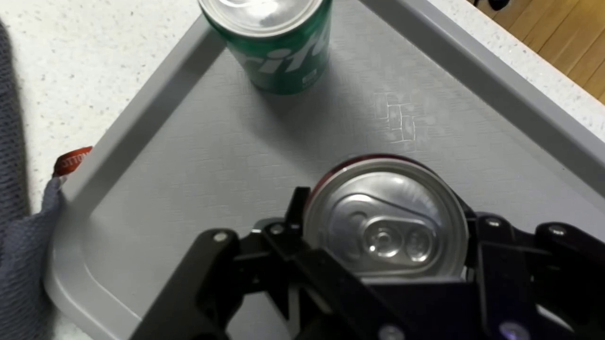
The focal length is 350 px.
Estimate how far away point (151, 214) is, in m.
0.24
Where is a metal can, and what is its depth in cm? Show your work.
Pixel: (385, 220)
Edges: (304, 214), (464, 217)
Apparent span = sqrt((464 - 304)**2 + (217 - 214)**2) = 160 px
Physical span ~ 5.9 cm
Depth = focal length * physical span / apparent span = 350 * 5.9 / 160 = 12.9 cm
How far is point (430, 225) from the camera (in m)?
0.13
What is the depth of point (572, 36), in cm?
106.4
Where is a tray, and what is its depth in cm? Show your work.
Pixel: (196, 165)
Edges: (65, 198), (546, 98)
Apparent span = sqrt((546 - 65)**2 + (198 - 98)**2) = 491 px
Physical span ~ 31.3 cm
Depth = focal length * physical span / apparent span = 350 * 31.3 / 491 = 22.3 cm
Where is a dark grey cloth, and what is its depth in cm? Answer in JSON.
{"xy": [26, 230], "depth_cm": 19.7}
